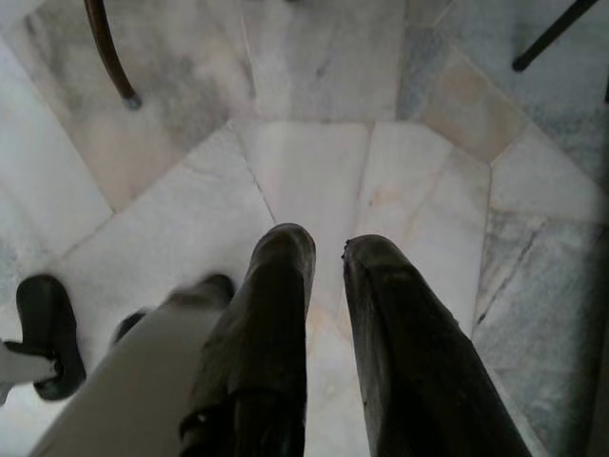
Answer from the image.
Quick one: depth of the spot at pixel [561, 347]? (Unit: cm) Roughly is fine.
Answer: About 75 centimeters.
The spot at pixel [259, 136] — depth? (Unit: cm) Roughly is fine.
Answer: About 66 centimeters.
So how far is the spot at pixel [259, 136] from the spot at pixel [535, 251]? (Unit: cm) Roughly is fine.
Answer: About 57 centimeters.
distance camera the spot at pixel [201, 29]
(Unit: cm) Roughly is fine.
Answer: About 64 centimeters.
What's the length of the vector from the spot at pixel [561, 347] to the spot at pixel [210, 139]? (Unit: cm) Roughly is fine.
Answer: About 78 centimeters.
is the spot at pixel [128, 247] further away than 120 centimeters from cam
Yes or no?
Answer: No.
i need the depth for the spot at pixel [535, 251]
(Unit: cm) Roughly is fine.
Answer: About 74 centimeters.
